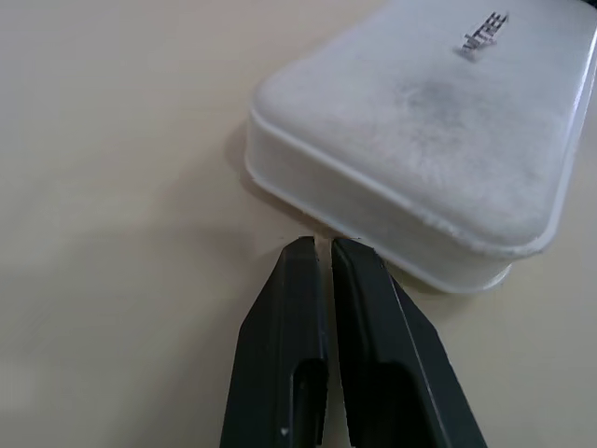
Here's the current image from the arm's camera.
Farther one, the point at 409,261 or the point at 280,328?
the point at 409,261
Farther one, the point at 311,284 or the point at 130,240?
the point at 130,240
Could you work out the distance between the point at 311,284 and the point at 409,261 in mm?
37 millimetres
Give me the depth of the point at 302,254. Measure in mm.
83 millimetres
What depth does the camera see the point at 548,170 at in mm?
96 millimetres
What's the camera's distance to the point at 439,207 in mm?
82 millimetres
